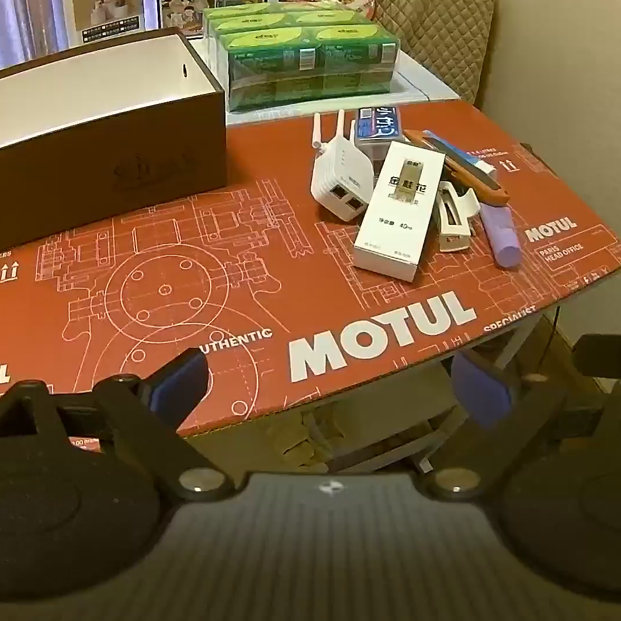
[INFO] nearer item, the small white box seen at (390,239) vs the purple tube: small white box
[INFO] estimated width of the small white box seen at (390,239) (mm): 59
